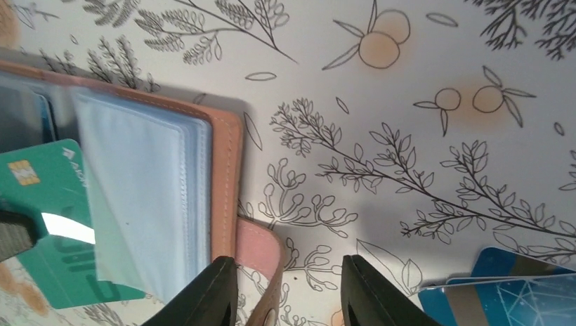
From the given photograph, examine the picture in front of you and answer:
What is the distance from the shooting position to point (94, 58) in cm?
12.3

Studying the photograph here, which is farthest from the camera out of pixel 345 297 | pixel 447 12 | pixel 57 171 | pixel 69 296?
pixel 69 296

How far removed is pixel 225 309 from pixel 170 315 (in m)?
0.03

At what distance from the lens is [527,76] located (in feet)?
0.23

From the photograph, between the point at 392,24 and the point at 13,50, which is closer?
the point at 392,24

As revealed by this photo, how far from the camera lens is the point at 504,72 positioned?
0.237 feet

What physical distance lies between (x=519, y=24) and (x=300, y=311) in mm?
117

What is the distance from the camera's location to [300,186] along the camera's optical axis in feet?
0.34

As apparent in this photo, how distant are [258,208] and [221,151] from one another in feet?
0.09

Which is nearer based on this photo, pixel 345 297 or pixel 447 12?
pixel 447 12

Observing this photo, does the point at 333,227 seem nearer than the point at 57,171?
Yes

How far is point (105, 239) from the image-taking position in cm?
13.8

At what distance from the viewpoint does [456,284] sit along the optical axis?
3.61 inches

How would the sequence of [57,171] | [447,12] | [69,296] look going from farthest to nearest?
1. [69,296]
2. [57,171]
3. [447,12]

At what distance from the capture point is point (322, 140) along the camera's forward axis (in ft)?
0.31

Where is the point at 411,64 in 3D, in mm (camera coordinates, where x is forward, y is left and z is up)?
(79, -33, 26)

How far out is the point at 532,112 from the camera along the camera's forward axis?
0.07 meters

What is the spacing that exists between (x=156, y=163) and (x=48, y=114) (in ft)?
0.19

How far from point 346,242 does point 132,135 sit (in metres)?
0.09

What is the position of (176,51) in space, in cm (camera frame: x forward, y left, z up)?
(10.6, 3.9, 3.9)

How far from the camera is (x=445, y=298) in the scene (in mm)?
95

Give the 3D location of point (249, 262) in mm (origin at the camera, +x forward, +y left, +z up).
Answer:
(124, 16, -41)
